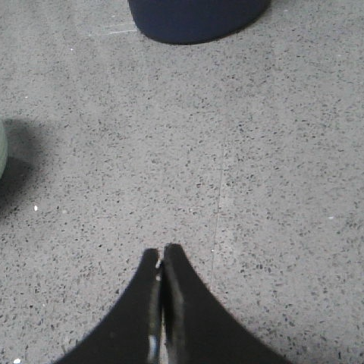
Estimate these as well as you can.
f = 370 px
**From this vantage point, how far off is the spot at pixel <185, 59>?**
Its depth is about 37.6 centimetres.

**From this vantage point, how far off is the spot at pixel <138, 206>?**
Its depth is about 27.8 centimetres.

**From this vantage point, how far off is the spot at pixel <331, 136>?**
Its depth is about 28.5 centimetres.

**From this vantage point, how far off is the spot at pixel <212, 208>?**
Its depth is about 26.6 centimetres.

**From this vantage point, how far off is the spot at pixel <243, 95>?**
Its depth is about 33.0 centimetres.

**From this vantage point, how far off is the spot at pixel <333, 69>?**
Its depth is about 32.8 centimetres.

